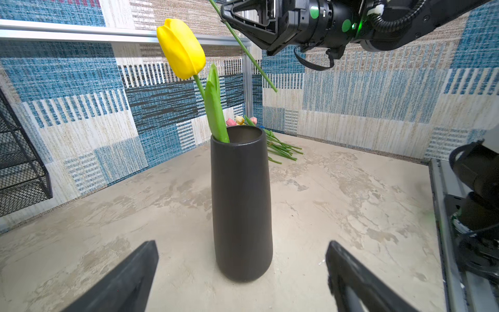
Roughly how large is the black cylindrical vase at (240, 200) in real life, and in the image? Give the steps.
Real span: about 21.6 cm
Edge pixels: (238, 125), (244, 280)
Span in the image = sqrt((244 - 238)^2 + (280 - 125)^2) = 155 px
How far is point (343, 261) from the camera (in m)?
0.083
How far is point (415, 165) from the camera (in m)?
0.523
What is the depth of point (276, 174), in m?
0.530
